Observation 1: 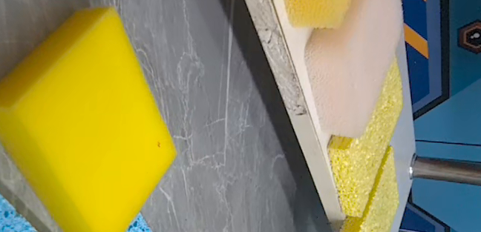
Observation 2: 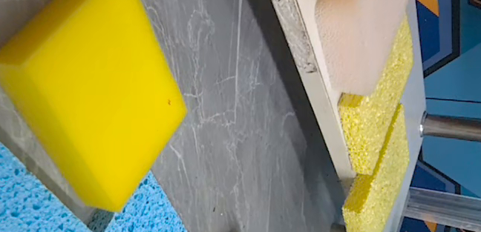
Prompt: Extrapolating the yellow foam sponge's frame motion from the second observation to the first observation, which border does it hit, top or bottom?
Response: bottom

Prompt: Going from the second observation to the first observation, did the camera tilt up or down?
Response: up

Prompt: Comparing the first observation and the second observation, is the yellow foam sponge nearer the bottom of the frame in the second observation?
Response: no

